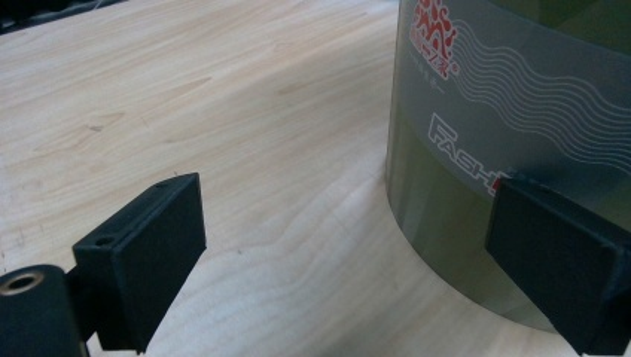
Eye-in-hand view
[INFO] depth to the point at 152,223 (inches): 2.8
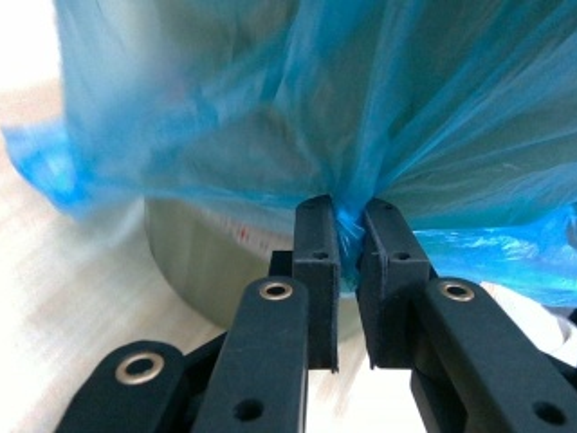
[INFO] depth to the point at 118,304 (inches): 7.3
